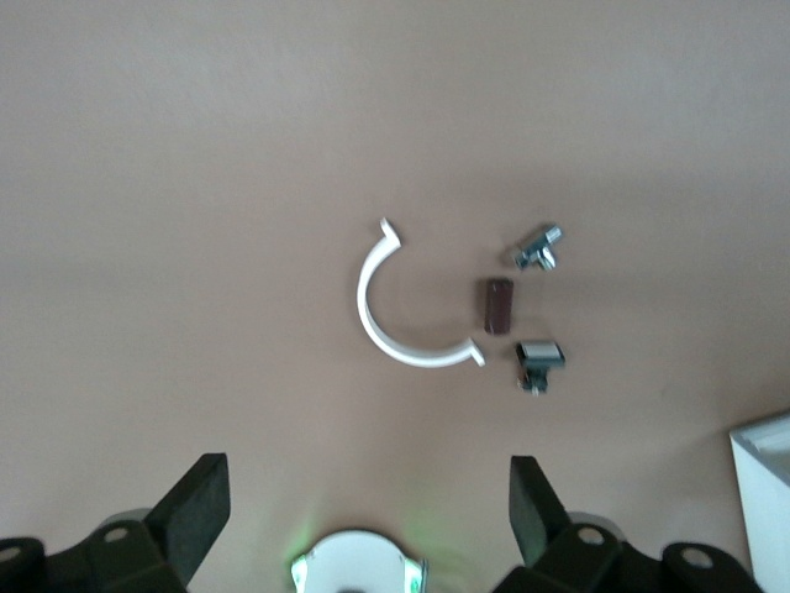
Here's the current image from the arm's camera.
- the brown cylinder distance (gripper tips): 389 mm
